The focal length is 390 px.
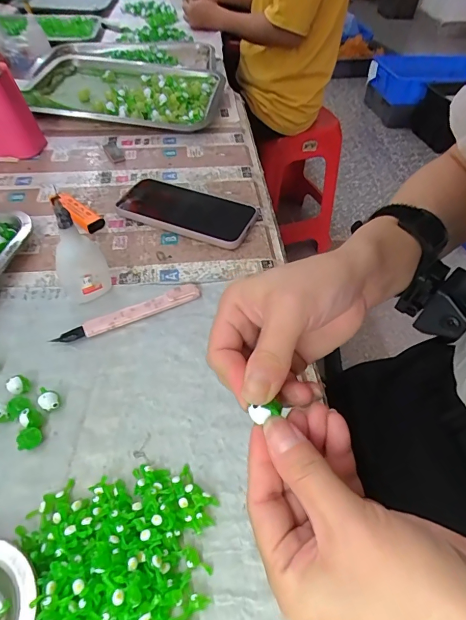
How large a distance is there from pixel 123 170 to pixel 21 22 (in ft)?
1.949

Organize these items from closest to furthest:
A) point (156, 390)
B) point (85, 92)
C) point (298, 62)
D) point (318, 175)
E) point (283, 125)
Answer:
1. point (156, 390)
2. point (85, 92)
3. point (298, 62)
4. point (283, 125)
5. point (318, 175)

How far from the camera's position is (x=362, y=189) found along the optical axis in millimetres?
2101

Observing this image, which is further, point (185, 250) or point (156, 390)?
point (185, 250)

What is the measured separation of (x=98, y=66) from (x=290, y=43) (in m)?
0.556

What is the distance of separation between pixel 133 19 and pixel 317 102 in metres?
0.569

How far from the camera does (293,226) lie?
154.3cm

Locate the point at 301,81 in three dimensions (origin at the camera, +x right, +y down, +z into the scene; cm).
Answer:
(18.8, -62.9, 106.4)

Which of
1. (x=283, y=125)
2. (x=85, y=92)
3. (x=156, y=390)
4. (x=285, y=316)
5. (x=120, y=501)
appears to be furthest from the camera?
(x=283, y=125)

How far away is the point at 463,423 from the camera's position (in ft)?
0.936

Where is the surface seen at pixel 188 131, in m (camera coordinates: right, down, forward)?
(-0.069, -0.278, 0.602)

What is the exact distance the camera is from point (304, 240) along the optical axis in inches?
62.79

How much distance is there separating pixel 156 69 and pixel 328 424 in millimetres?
750

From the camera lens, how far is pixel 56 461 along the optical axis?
0.281 meters

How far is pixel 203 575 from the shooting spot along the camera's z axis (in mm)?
236

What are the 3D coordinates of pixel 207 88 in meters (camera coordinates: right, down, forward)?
(-0.045, -0.387, 0.676)

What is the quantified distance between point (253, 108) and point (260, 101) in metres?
0.042

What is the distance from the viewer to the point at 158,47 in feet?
2.747

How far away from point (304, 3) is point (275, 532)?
1.091 metres

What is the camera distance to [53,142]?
0.583 m

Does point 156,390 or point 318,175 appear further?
point 318,175

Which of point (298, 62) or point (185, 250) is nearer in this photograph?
point (185, 250)

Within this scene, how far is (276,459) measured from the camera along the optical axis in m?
0.171
